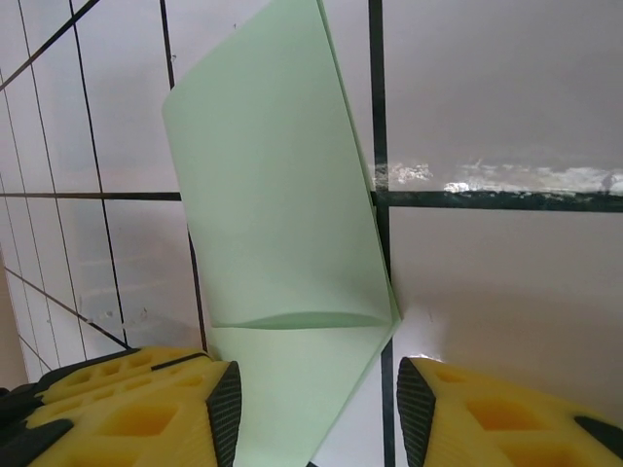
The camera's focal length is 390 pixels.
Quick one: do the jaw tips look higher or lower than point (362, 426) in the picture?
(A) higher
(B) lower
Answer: A
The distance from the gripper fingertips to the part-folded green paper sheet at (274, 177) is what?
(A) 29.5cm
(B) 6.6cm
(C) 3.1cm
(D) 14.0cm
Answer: B
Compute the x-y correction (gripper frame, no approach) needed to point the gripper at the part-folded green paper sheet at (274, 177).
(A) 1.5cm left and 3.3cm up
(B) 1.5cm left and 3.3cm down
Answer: A
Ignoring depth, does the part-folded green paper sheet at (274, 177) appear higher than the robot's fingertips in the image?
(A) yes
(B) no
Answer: A
